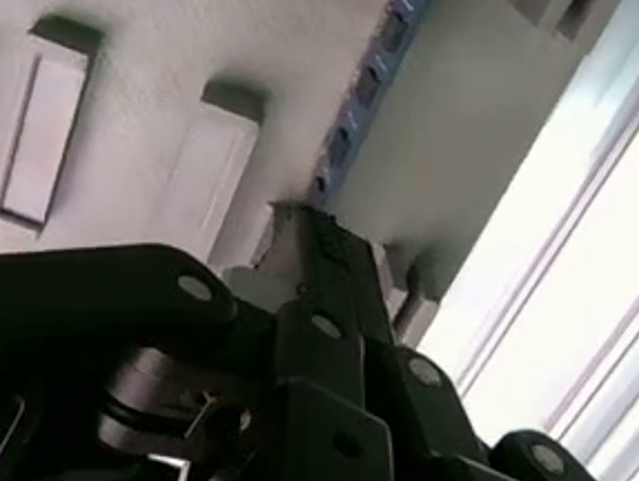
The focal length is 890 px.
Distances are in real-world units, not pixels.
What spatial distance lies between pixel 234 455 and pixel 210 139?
142mm

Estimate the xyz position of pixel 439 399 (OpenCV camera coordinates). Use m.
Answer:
(0.017, 0.023, 0.127)

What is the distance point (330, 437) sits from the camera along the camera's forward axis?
0.315 feet

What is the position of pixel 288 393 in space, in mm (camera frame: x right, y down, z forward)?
(-4, 18, 101)

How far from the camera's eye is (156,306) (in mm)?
108

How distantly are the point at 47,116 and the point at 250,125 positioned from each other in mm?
54

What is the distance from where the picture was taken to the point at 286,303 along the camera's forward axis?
130 mm

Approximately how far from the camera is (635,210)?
26.9cm

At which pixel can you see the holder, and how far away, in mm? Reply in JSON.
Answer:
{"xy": [50, 132], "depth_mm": 237}

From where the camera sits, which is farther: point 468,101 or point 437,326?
point 437,326

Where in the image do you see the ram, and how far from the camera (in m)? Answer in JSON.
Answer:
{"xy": [404, 12], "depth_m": 0.221}

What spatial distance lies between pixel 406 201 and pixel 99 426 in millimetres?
165

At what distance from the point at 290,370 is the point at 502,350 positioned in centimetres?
19.2

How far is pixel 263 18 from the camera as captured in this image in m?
0.23

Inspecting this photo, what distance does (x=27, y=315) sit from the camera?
0.10 m

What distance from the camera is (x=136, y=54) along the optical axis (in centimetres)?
23.8

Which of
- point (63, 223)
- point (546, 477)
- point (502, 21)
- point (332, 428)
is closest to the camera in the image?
point (332, 428)

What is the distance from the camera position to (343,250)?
0.17m

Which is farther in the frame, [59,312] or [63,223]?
[63,223]
